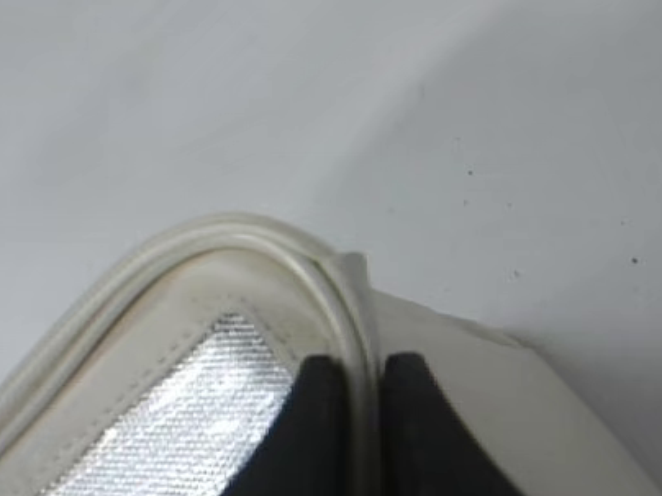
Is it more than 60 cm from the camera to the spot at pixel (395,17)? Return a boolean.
False
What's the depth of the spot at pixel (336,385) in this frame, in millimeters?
106 mm
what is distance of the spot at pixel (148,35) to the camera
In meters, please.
0.331 m
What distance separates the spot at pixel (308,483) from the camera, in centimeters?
8.3 cm
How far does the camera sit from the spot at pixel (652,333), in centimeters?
18.7 cm
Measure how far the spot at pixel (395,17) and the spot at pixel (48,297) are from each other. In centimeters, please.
17.7 cm
